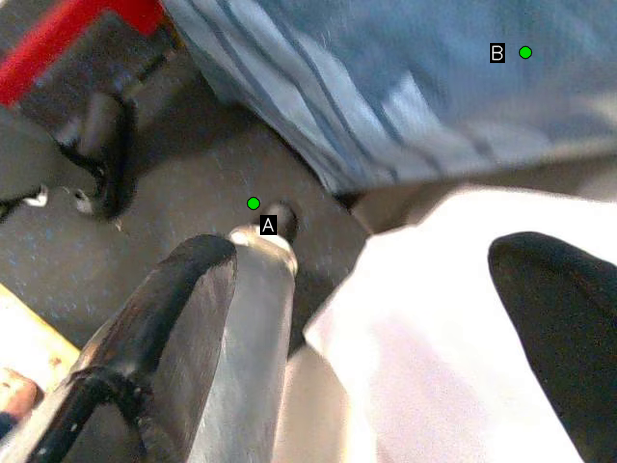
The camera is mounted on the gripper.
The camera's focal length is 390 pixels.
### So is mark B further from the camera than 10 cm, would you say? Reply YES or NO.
YES

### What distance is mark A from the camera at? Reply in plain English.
The z-distance from the camera to mark A is 64.1 cm.

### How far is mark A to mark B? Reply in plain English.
Mark A and mark B are 51.5 cm apart.

